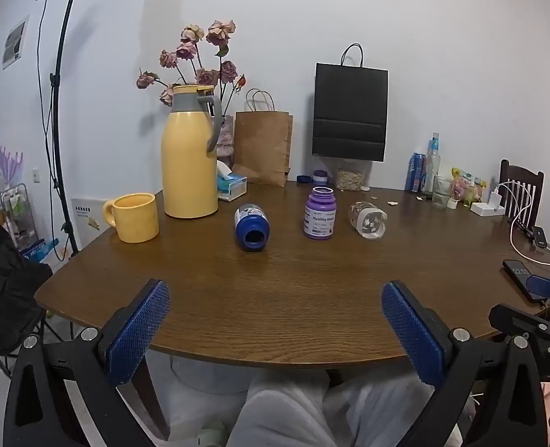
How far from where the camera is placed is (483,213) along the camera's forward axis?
26.94 inches

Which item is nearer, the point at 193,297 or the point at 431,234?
the point at 193,297

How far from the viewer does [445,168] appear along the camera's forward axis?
35.73 inches

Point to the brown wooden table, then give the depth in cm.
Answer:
[297, 295], 34.5 cm

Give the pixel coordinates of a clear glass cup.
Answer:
(367,221)

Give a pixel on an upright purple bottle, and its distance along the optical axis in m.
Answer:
(320, 214), 0.489 m

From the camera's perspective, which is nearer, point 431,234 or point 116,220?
point 116,220

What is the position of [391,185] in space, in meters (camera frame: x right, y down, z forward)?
(0.486, -0.156, 0.959)

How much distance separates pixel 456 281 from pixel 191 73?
104.9 cm

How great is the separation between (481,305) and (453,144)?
2.882 feet

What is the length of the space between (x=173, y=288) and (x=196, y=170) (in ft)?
0.927

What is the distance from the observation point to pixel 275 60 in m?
0.793

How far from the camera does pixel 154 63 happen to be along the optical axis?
0.799m

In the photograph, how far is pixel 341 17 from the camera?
2.291 ft

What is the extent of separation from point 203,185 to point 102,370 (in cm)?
52.2

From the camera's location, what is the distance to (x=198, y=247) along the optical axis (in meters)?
0.459

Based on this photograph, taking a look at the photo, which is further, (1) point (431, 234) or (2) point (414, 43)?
(2) point (414, 43)

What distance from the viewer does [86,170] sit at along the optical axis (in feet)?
3.205

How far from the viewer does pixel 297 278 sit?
38.2cm

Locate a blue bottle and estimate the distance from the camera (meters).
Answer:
[252, 228], 0.439 meters

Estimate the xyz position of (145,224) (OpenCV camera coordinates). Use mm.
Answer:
(-251, 5, 441)

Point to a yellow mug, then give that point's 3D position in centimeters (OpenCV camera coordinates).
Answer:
(134,218), at (-26.4, -0.7, 42.1)
